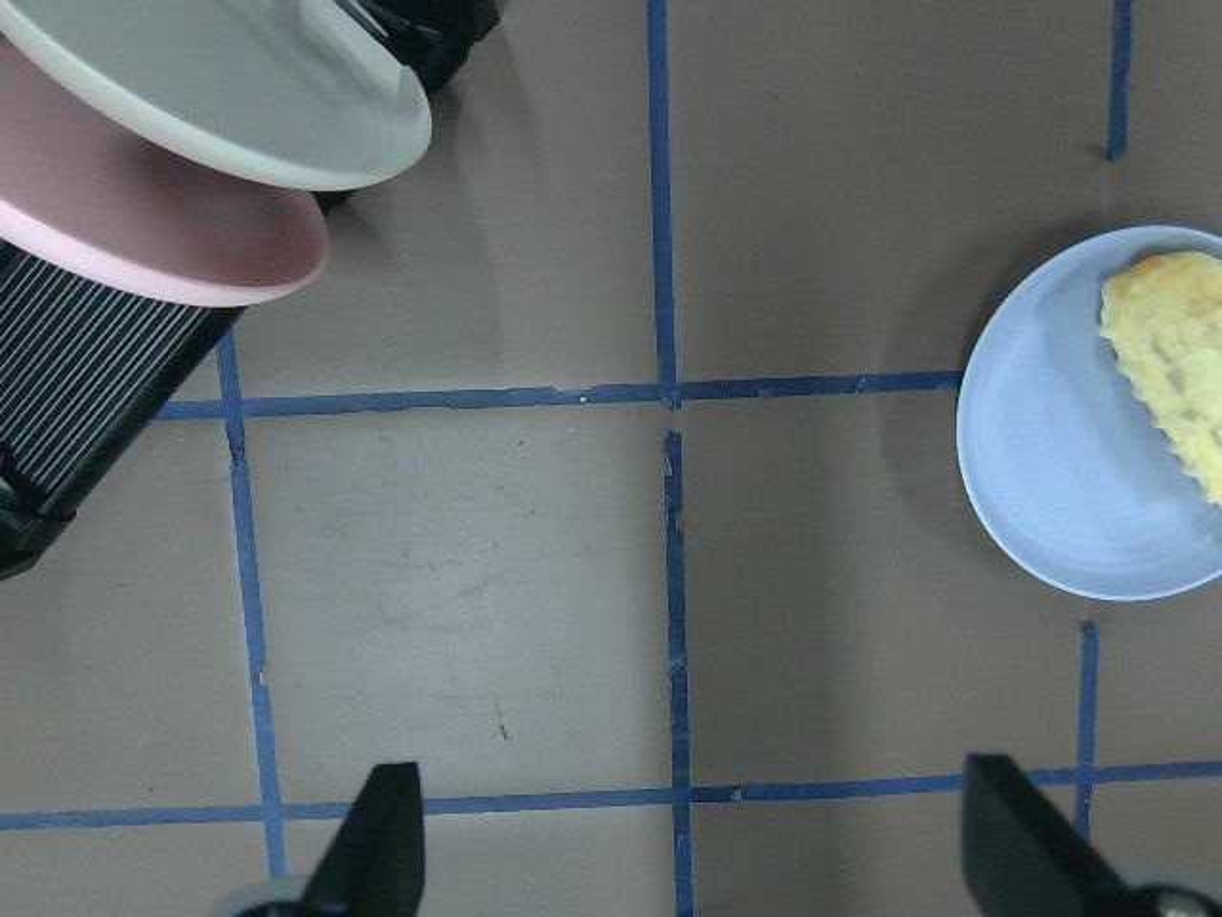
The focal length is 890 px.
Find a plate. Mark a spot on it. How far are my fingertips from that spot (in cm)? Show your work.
Where the fingertips would meet: pixel (684, 779), depth ≈ 16.0 cm
Plate: pixel (1079, 488), depth ≈ 49.6 cm
Forward = object depth − fingertip depth = 49.6 − 16.0 = 33.6 cm
Right of the fingertips ≈ 24.8 cm
Down from the fingertips ≈ -4.3 cm
Straight-line distance = √(forward² + right² + down²) = √(33.6² + 24.8² + (-4.3)²) = 42.0 cm
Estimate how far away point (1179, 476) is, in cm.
49.7
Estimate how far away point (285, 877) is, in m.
0.530
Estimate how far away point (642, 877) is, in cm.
53.4
